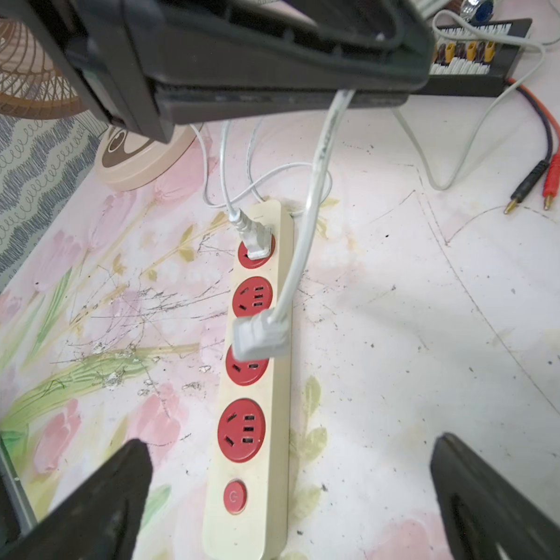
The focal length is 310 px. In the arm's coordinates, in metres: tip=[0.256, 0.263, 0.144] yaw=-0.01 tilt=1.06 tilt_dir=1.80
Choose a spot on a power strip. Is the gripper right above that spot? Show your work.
Power strip: at (246, 502)
Where the gripper would land: (369, 467)
Gap right in the image: about -0.073 m
Gap up in the image: about -0.018 m
Image right, in the arm's axes = (cos(yaw), sin(yaw)) = (cos(-0.01), sin(-0.01)) = (1.000, -0.010)
Image up, in the arm's axes = (-sin(yaw), cos(yaw)) = (0.010, 1.000)
Move = gap right * image right + gap up * image up = -0.073 * (1.000, -0.010) + (-0.018) * (0.010, 1.000) = (-0.073, -0.017) m
Goal = tip + move = (0.256, 0.263) + (-0.073, -0.017) = (0.183, 0.246) m
Distance to move = sqrt((-0.073)^2 + (-0.017)^2) = 0.075 m
Lined up (within 0.02 m)? 0.075 >= 0.02, so no
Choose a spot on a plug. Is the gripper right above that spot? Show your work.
Plug: at (255, 234)
Where the gripper would land: (369, 467)
Gap right in the image: about -0.059 m
Gap up in the image: about 0.148 m
Image right, in the arm's axes = (cos(yaw), sin(yaw)) = (cos(-0.01), sin(-0.01)) = (1.000, -0.010)
Image up, in the arm's axes = (-sin(yaw), cos(yaw)) = (0.010, 1.000)
Move = gap right * image right + gap up * image up = -0.059 * (1.000, -0.010) + 0.148 * (0.010, 1.000) = (-0.058, 0.149) m
Goal = tip + move = (0.256, 0.263) + (-0.058, 0.149) = (0.198, 0.412) m
Distance to move = sqrt((-0.058)^2 + 0.149^2) = 0.160 m
Lined up (within 0.02 m)? 0.160 >= 0.02, so no
